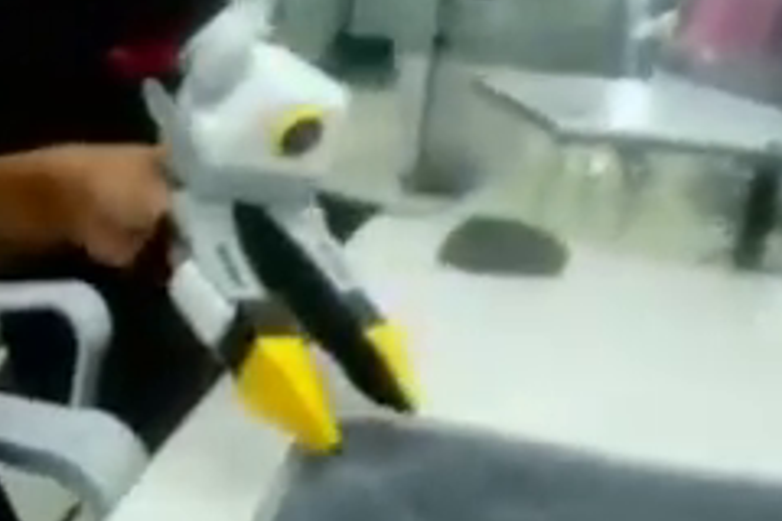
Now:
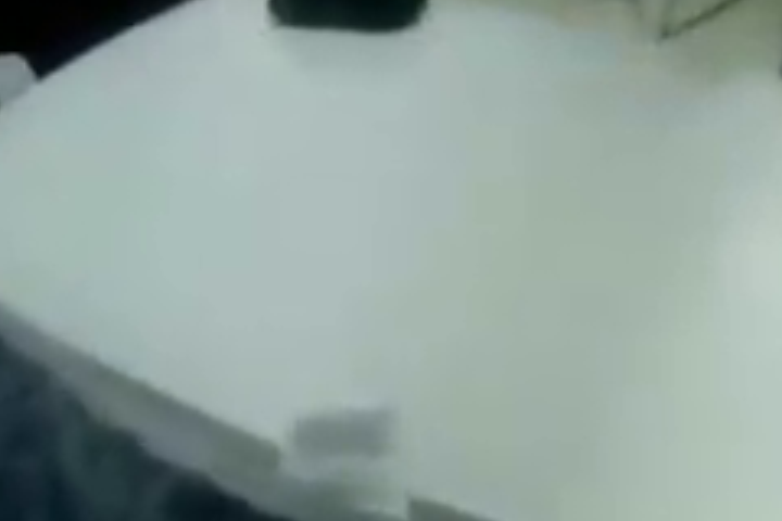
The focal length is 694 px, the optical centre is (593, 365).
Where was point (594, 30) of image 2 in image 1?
[657, 264]
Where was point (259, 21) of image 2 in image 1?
[438, 269]
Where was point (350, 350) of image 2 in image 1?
[750, 462]
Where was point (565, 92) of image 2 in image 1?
[692, 312]
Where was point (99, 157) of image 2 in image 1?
[450, 373]
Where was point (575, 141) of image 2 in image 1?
[730, 343]
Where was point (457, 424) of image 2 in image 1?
out of view
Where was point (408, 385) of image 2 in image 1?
out of view
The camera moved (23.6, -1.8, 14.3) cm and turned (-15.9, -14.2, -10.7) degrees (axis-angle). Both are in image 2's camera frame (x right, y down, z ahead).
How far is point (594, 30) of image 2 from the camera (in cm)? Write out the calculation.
In image 1: (657, 264)
Lens distortion: too large to triangulate
Depth by eye ~ 40.3 cm
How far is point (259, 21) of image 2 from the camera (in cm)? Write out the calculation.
In image 1: (438, 269)
Lens distortion: too large to triangulate
Depth by eye ~ 34.6 cm
